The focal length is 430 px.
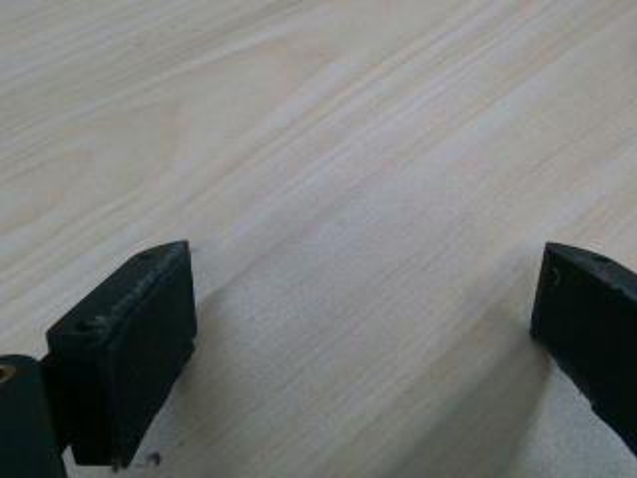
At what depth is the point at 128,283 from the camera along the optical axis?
2.89 inches

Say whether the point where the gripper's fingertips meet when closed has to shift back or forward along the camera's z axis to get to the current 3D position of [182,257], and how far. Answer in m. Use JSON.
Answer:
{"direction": "back", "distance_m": 0.027}

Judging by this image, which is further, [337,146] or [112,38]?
[112,38]

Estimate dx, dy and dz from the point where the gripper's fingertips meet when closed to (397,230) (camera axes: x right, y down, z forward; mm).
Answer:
(9, -10, 3)

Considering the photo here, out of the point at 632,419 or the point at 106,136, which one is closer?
the point at 632,419

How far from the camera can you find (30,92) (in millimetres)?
142

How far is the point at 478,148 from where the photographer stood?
5.04 inches

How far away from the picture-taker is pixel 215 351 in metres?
0.102

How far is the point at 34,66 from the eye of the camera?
14.8cm

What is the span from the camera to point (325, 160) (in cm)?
12.7

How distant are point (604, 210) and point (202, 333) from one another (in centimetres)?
11.2

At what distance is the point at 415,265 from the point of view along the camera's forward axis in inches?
4.36

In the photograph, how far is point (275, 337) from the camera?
0.103 metres

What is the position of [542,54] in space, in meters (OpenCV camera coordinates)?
(0.077, -0.064, 0.147)

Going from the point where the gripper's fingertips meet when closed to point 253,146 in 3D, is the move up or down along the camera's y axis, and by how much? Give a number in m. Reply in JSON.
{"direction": "up", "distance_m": 0.035}

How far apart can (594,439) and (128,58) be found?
0.173 metres

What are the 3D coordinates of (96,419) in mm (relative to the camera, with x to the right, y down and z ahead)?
(-32, 26, 62)

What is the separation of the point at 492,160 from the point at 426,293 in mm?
48

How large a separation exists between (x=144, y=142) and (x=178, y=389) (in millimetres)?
74

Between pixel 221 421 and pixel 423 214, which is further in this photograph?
pixel 423 214

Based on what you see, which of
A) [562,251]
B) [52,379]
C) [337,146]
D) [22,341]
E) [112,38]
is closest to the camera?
[52,379]

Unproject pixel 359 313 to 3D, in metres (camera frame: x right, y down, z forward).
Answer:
(0.010, 0.018, 0.105)

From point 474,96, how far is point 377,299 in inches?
3.04

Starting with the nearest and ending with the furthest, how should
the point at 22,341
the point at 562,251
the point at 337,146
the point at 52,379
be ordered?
the point at 52,379 → the point at 562,251 → the point at 22,341 → the point at 337,146

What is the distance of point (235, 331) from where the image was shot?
4.09 inches

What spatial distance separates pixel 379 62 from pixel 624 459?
0.421ft

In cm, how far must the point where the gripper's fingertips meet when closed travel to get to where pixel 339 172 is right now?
3.0
